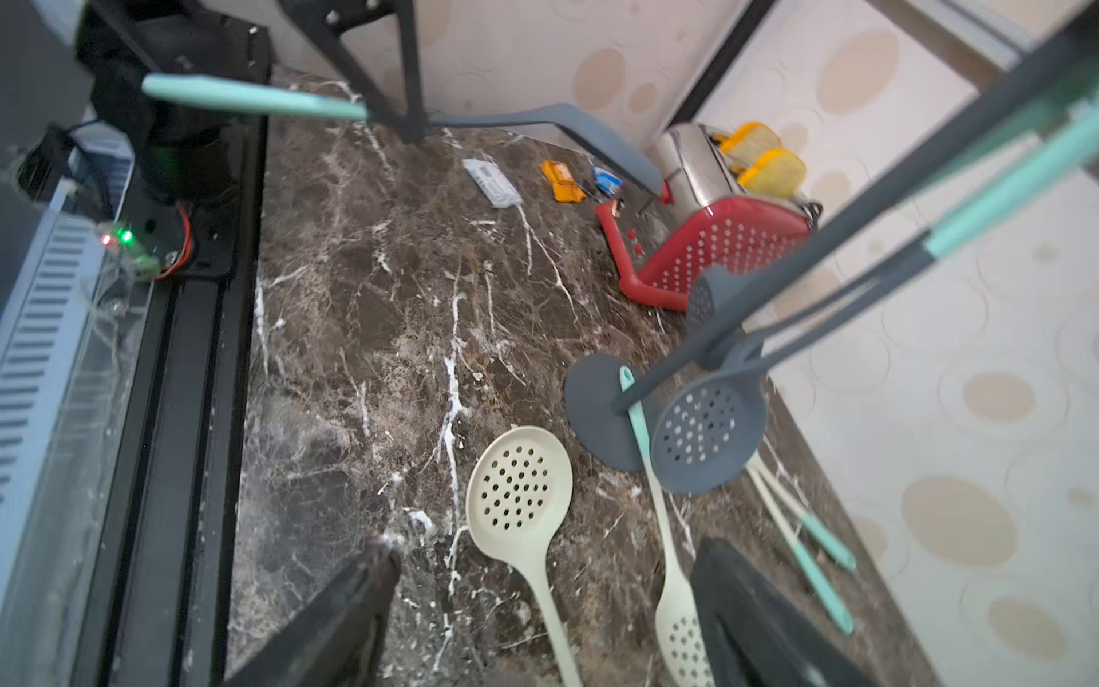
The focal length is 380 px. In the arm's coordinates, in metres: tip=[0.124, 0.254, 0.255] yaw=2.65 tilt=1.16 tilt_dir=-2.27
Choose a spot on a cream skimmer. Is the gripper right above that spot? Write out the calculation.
Cream skimmer: at (518, 485)
Where the gripper would land: (393, 619)
Error right in the picture ≈ 0.078 m
Error up in the picture ≈ 0.093 m
Picture right, in the arm's axes = (cos(yaw), sin(yaw)) = (cos(2.65), sin(2.65)) = (-0.882, 0.472)
Picture up, in the arm's axes = (-sin(yaw), cos(yaw)) = (-0.472, -0.882)
Move = error right × picture right + error up × picture up = 0.078 × (-0.882, 0.472) + 0.093 × (-0.472, -0.882) = (-0.113, -0.045) m
Target = tip + move = (0.124, 0.254) + (-0.113, -0.045) = (0.011, 0.209) m
Distance to move = √((-0.113)² + (-0.045)²) = 0.122 m
Lined up (within 0.02 m)? 0.122 ≥ 0.02, so no
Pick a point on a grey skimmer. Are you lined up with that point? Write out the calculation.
Grey skimmer: at (588, 138)
Where the gripper would land: (393, 619)
Error right in the picture ≈ 0.028 m
Error up in the picture ≈ 0.233 m
Picture right, in the arm's axes = (cos(yaw), sin(yaw)) = (cos(2.65), sin(2.65)) = (-0.882, 0.472)
Picture up, in the arm's axes = (-sin(yaw), cos(yaw)) = (-0.472, -0.882)
Move = error right × picture right + error up × picture up = 0.028 × (-0.882, 0.472) + 0.233 × (-0.472, -0.882) = (-0.135, -0.192) m
Target = tip + move = (0.124, 0.254) + (-0.135, -0.192) = (-0.011, 0.062) m
Distance to move = √((-0.135)² + (-0.192)²) = 0.235 m
Lined up (within 0.02 m)? 0.235 ≥ 0.02, so no
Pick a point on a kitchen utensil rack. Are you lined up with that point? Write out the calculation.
Kitchen utensil rack: at (773, 287)
Where the gripper would land: (393, 619)
Error right in the picture ≈ 0.192 m
Error up in the picture ≈ 0.189 m
Picture right, in the arm's axes = (cos(yaw), sin(yaw)) = (cos(2.65), sin(2.65)) = (-0.882, 0.472)
Picture up, in the arm's axes = (-sin(yaw), cos(yaw)) = (-0.472, -0.882)
Move = error right × picture right + error up × picture up = 0.192 × (-0.882, 0.472) + 0.189 × (-0.472, -0.882) = (-0.259, -0.076) m
Target = tip + move = (0.124, 0.254) + (-0.259, -0.076) = (-0.135, 0.178) m
Distance to move = √((-0.259)² + (-0.076)²) = 0.270 m
Lined up (within 0.02 m)? 0.270 ≥ 0.02, so no
